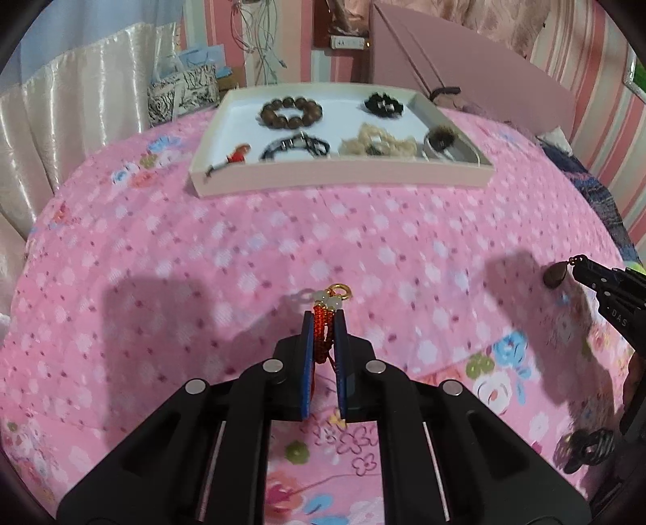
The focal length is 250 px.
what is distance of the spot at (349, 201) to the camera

22.2cm

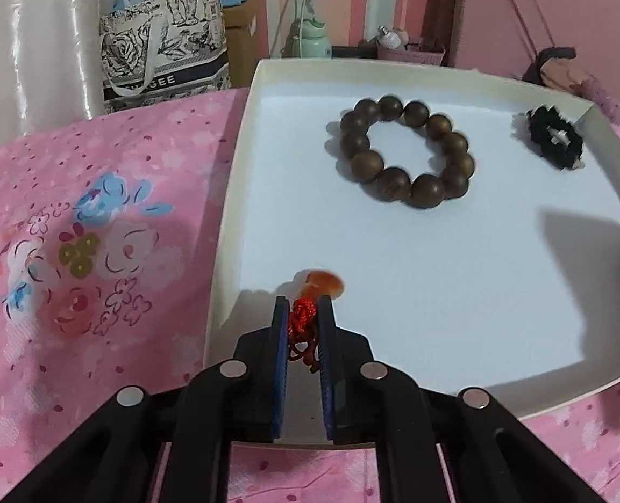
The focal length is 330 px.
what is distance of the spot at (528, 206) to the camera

18.6cm

